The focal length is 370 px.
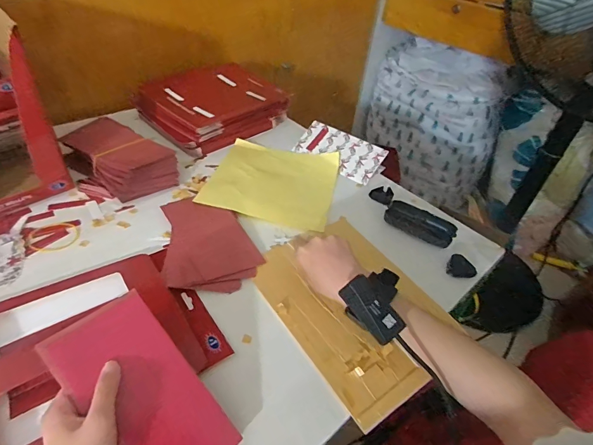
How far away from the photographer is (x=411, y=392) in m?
0.392

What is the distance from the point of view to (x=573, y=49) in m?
0.724

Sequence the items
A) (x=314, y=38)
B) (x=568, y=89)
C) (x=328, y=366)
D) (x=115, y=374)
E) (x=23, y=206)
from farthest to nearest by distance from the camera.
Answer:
(x=314, y=38) → (x=568, y=89) → (x=23, y=206) → (x=328, y=366) → (x=115, y=374)

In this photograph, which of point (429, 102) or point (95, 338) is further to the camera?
point (429, 102)

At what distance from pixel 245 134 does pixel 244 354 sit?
0.502m

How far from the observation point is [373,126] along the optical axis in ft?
5.002

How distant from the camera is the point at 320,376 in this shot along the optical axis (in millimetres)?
412

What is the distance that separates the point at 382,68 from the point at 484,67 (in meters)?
0.358

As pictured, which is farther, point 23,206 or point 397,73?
point 397,73

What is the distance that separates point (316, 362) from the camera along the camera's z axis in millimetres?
425

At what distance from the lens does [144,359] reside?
0.348 m

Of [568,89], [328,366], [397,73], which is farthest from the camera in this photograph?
[397,73]

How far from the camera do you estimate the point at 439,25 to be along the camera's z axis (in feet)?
4.293

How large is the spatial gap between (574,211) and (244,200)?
4.063ft

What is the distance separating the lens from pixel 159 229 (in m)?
0.555

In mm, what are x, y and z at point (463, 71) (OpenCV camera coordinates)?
(583, -528, 1302)

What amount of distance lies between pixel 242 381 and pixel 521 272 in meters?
1.195

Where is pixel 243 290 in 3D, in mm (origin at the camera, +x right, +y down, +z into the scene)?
(-70, 90, 492)

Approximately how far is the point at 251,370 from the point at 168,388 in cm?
9.6

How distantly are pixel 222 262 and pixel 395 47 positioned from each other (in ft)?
4.128

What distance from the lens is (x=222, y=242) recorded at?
0.540 m

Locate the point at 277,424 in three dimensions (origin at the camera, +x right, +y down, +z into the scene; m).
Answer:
(-0.019, 0.202, 0.373)

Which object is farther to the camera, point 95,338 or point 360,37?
point 360,37
